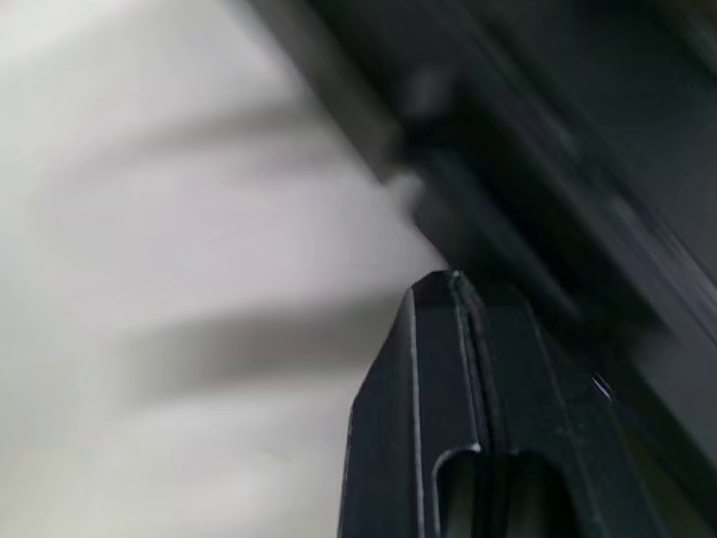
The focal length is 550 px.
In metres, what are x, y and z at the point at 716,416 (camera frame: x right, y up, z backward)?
(0.047, -0.019, -0.071)

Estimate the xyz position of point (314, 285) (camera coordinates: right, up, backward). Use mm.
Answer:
(-9, -3, -118)

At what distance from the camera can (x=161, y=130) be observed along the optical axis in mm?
123

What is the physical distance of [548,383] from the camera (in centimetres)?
6.6

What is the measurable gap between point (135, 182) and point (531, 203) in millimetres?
87

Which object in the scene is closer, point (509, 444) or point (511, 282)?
point (509, 444)

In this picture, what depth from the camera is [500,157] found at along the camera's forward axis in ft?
0.255

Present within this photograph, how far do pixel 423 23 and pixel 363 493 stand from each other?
64 millimetres

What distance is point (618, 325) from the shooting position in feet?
0.239

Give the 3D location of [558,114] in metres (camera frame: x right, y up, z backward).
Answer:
(0.029, 0.023, -0.079)

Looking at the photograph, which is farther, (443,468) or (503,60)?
(503,60)

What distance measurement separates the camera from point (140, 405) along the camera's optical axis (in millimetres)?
112

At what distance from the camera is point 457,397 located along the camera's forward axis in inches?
2.52

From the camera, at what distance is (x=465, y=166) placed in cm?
8.2

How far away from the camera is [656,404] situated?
0.236ft

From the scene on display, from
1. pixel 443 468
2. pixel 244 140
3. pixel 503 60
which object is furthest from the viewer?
pixel 244 140

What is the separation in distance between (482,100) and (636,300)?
0.035m

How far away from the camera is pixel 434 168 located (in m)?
0.083

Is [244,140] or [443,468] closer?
[443,468]

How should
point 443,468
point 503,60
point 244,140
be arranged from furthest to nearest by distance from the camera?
point 244,140 → point 503,60 → point 443,468

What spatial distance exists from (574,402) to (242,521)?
0.231 ft

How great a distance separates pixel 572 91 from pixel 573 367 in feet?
0.134

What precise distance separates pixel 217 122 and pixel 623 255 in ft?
0.291
